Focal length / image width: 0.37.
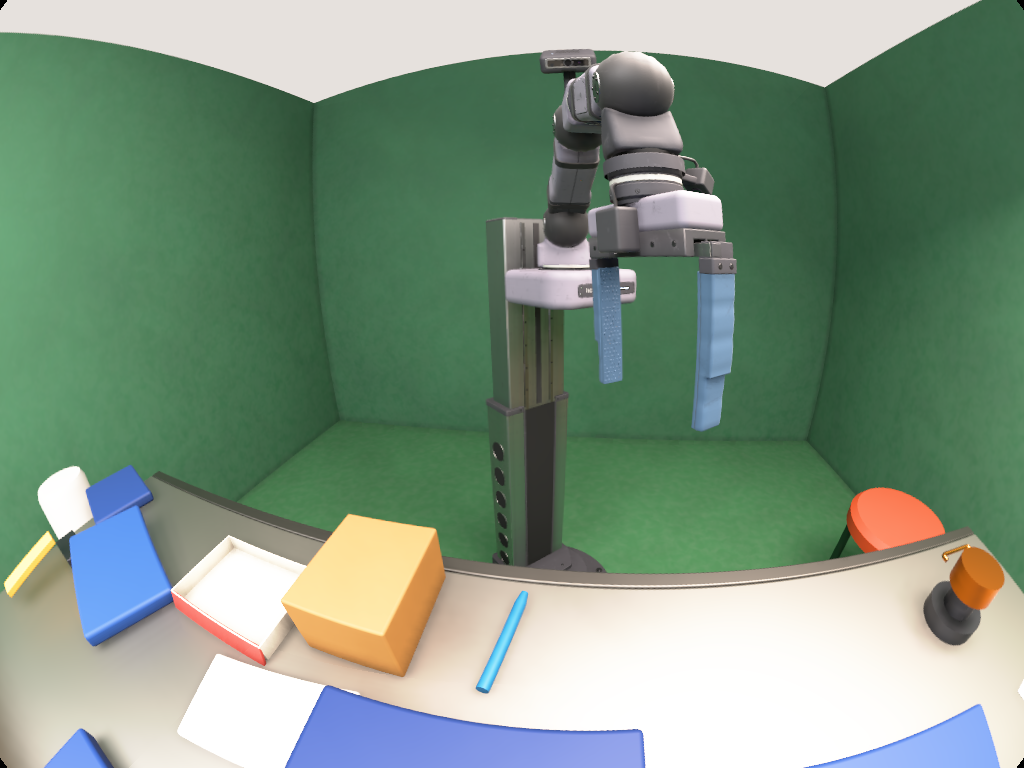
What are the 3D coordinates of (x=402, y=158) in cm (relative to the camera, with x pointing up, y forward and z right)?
(141.2, 204.0, -68.5)

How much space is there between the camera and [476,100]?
184.2cm

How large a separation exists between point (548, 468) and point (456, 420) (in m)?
1.523

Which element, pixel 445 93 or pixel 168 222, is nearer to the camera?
pixel 168 222

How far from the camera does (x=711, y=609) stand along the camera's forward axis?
0.408 metres

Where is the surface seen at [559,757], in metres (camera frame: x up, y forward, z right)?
(-0.337, 0.226, 0.043)

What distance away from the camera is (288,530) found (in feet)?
1.915

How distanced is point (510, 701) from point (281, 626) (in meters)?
0.307

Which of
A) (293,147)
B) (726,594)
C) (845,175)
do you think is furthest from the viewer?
(293,147)

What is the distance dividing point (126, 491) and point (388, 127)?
2377 mm

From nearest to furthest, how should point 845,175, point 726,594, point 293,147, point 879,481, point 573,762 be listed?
point 573,762
point 726,594
point 879,481
point 845,175
point 293,147

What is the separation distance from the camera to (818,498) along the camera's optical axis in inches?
60.82

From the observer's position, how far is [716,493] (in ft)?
5.725

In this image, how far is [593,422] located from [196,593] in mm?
2245

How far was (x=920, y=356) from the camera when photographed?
3.406 ft

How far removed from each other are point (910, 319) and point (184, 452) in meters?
3.603

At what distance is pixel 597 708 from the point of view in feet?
0.988

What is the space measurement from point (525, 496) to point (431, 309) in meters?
1.573

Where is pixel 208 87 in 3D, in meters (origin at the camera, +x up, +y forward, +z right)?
(1.567, 1.114, -1.604)

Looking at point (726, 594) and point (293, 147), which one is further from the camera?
point (293, 147)

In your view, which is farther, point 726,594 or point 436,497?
point 436,497

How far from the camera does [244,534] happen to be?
1.816 feet

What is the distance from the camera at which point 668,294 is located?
204.0cm
